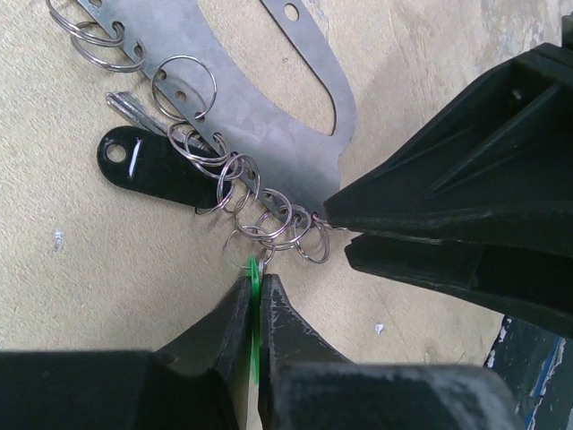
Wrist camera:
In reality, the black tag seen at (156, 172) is 2.1 centimeters wide.
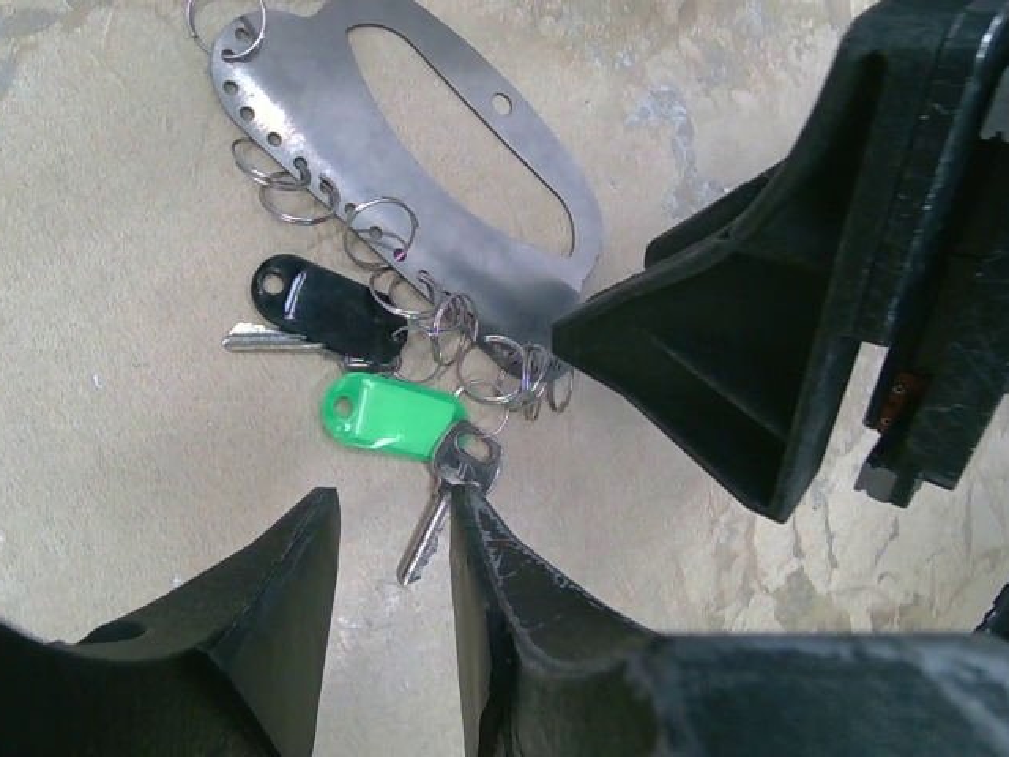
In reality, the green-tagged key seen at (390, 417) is 2.2 centimeters wide.
